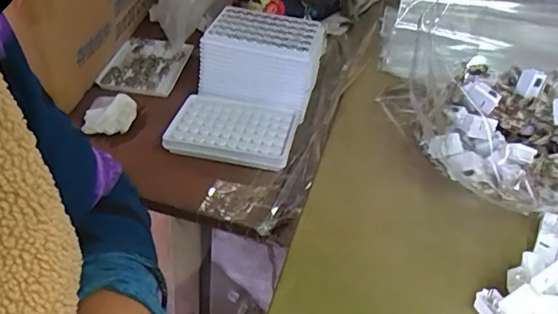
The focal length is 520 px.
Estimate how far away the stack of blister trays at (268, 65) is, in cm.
61.2
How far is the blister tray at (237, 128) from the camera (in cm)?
56.2
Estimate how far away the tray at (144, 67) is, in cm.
66.7
